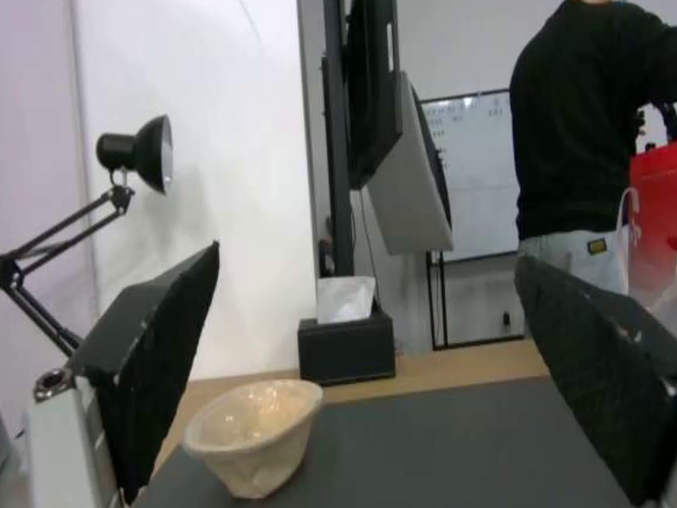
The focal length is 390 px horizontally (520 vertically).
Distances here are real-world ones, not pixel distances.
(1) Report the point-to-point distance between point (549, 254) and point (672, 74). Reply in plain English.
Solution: A straight line from point (549, 254) to point (672, 74) would be 48.9 centimeters long.
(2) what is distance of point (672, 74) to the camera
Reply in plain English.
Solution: In this image, the depth of point (672, 74) is roughly 111.2 centimeters.
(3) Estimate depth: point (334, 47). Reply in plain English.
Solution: The scene depth at point (334, 47) is 107.2 centimeters.
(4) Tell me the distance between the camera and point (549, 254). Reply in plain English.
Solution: The depth of point (549, 254) is 126.9 centimeters.
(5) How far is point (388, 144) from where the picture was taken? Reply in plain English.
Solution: The estimated depth of point (388, 144) from the camera is 97.1 centimeters.
